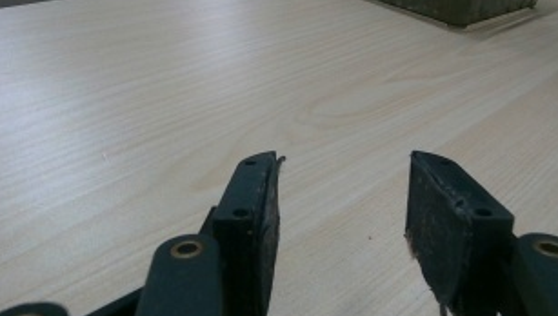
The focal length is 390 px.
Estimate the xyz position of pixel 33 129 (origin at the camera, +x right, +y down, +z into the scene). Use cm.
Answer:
(-13.4, -1.6, 22.6)

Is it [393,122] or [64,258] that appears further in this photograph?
[393,122]

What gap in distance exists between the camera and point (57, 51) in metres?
0.314

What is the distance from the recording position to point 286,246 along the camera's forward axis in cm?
15.9

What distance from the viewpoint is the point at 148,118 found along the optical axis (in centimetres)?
23.6

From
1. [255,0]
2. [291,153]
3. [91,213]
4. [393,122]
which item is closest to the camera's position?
[91,213]

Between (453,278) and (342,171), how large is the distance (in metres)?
0.123

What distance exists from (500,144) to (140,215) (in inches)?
7.62

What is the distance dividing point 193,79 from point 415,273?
7.78 inches

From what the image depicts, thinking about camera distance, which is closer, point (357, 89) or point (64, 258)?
point (64, 258)

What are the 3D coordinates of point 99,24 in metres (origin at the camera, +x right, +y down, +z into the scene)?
(-0.160, -0.120, 0.363)

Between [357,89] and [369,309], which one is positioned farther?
[357,89]

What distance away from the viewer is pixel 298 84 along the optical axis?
273 millimetres

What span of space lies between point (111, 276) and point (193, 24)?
277mm

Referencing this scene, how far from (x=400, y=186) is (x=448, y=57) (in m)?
0.180

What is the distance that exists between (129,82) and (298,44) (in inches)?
5.48

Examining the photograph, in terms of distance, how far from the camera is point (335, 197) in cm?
18.1

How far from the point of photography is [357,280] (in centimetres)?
14.5

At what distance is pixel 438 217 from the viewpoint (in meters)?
0.082

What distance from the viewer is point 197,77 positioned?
0.922 ft

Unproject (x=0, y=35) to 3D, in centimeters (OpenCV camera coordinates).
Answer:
(-22.8, -10.1, 33.9)

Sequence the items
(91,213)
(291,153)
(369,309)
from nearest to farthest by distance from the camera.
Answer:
(369,309), (91,213), (291,153)

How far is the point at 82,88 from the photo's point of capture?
265 millimetres
